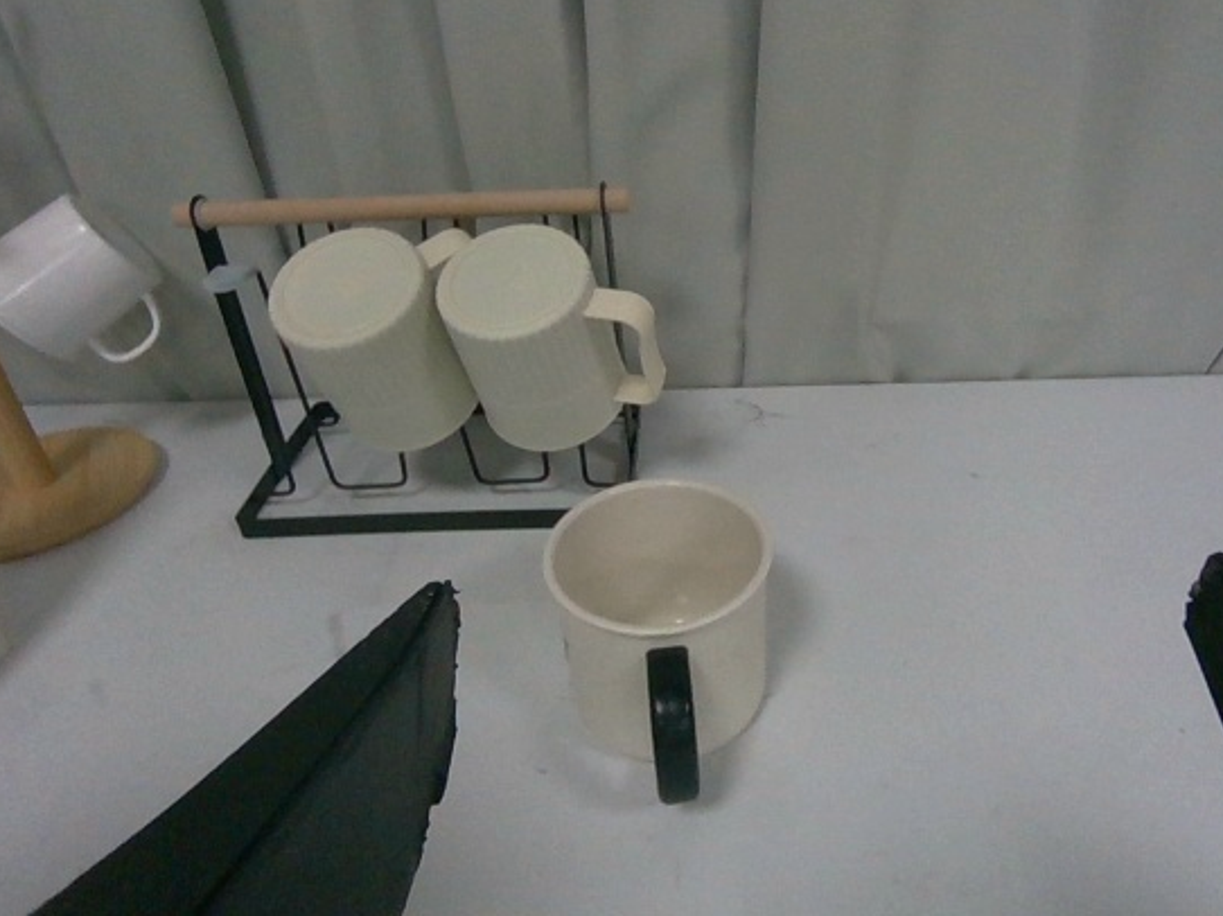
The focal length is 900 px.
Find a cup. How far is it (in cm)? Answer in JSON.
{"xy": [655, 567], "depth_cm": 43.5}
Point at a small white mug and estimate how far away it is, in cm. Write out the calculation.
Pixel: (64, 285)
Edge pixels: (30, 344), (114, 247)
Size in the image = √((114 − 30)² + (344 − 247)²) = 128 px
Physical size ≈ 6.7 cm
Distance from the camera = focal length × physical size ÷ size in the image = 900 × 6.7 ÷ 128 = 47.1 cm
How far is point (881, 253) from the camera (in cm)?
57.5
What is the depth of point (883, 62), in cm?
49.2
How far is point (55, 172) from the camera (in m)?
0.523
